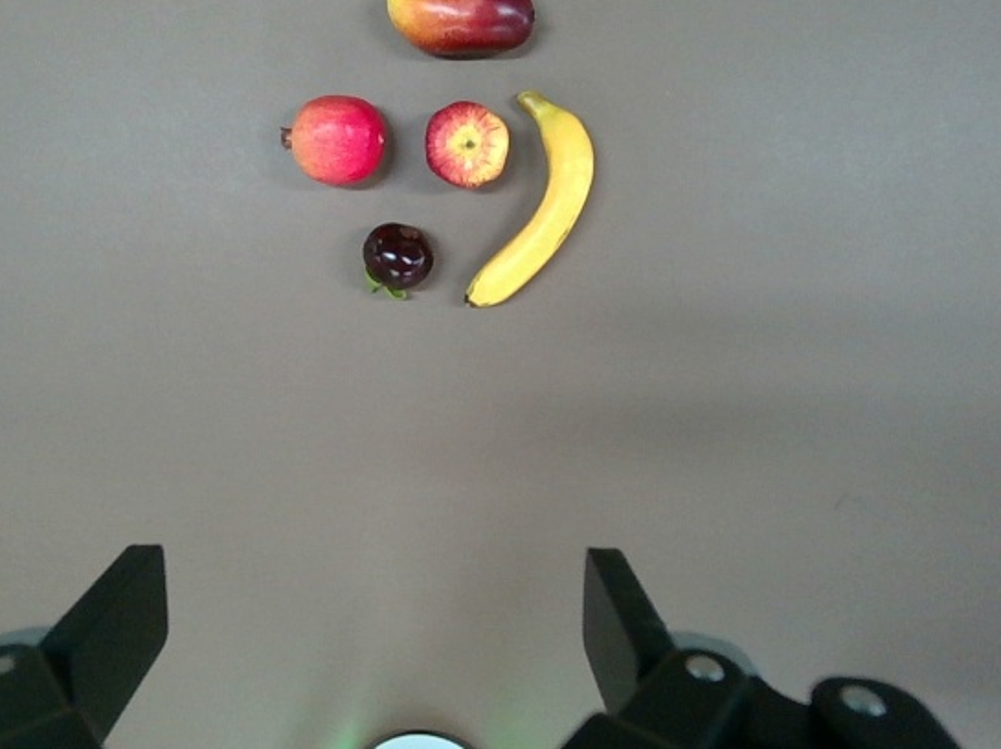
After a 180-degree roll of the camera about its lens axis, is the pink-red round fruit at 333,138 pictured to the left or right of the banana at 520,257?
Right.
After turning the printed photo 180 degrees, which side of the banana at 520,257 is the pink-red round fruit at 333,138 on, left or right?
Right.
